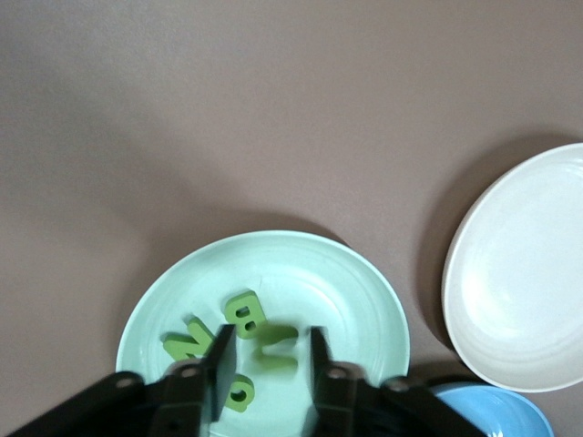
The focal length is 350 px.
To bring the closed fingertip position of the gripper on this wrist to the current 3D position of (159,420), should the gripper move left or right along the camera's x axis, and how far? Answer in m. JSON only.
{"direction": "left", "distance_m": 0.023}

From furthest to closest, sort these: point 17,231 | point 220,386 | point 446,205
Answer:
point 446,205, point 17,231, point 220,386

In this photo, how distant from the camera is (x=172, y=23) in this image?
0.675ft

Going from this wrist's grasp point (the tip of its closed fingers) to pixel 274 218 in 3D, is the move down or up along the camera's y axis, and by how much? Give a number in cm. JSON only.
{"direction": "up", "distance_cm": 6.5}

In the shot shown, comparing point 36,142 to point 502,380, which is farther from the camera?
point 502,380

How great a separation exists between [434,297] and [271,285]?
5.18 inches

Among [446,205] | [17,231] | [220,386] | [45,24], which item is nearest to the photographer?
[220,386]

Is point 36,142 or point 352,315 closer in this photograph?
point 36,142

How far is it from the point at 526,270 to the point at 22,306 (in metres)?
0.37

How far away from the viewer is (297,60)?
22.2 centimetres

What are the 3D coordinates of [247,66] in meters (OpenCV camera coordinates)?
(-0.029, -0.097, 0.218)

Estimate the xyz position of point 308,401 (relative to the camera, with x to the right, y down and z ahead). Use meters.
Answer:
(0.011, 0.138, 0.271)

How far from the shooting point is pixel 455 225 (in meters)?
0.27

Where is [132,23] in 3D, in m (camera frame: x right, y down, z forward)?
(-0.094, -0.115, 0.202)

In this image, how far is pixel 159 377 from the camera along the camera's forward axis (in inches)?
9.40

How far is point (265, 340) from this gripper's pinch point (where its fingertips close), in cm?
9.4

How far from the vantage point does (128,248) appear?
229 millimetres

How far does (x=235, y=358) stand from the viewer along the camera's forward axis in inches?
6.35

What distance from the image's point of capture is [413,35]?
23.1 cm

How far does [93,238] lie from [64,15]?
0.13 metres

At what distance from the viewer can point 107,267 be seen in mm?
229

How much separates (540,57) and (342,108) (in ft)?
0.49

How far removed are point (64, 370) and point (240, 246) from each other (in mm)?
152

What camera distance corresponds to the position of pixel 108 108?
0.21m

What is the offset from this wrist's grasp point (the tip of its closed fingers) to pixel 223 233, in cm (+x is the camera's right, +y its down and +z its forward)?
(-3.7, -5.5, 7.4)

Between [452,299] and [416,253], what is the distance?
0.145ft

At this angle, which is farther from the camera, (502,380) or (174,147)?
(502,380)
